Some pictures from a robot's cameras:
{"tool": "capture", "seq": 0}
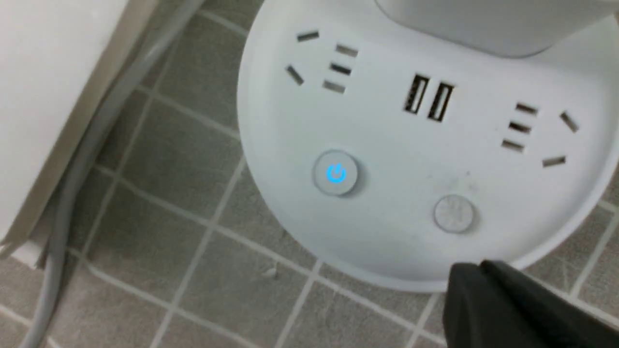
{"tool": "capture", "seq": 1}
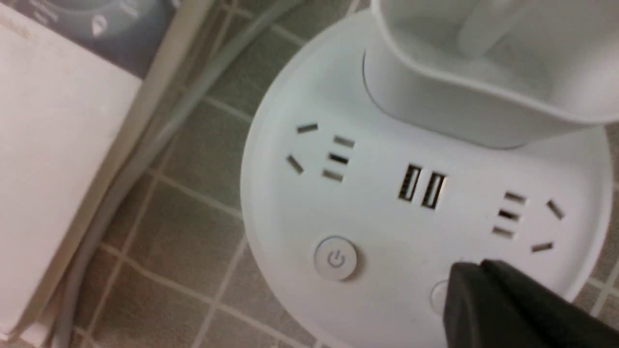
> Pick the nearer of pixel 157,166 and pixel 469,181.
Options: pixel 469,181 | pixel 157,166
pixel 469,181
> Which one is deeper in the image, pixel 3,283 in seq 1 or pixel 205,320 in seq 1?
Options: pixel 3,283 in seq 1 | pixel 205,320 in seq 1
pixel 205,320 in seq 1
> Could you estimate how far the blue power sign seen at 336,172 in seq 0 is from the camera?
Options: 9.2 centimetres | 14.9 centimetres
14.9 centimetres
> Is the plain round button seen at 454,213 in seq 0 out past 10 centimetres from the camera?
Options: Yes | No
Yes
